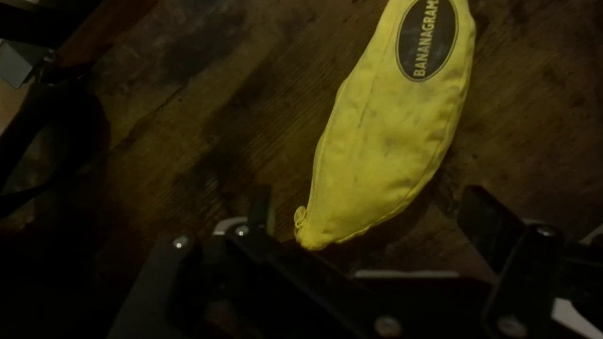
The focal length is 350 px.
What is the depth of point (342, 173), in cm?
21.8
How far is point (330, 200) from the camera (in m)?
0.223
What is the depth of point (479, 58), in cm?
25.4
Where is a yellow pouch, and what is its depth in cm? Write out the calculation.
Location: (386, 141)
Edge pixels: (334, 104), (448, 148)
Size in the image = √((448 - 334)² + (148 - 104)²) = 122 px
Actual size ≈ 7.6 cm
Distance = focal length × actual size / size in the image = 350 × 7.6 / 122 = 21.8 cm
